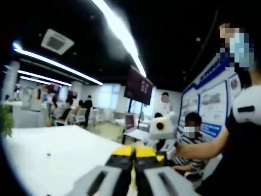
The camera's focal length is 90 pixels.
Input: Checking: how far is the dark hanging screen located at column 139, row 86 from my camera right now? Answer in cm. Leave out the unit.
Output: 97.9
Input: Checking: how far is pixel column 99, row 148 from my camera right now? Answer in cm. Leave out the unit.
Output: 67.3
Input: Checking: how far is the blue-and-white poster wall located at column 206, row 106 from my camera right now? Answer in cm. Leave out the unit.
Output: 149.0
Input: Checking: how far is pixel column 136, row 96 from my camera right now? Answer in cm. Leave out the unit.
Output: 96.4
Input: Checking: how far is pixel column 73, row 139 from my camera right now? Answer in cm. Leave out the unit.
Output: 66.9
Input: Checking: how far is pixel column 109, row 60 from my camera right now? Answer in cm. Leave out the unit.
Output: 300.1
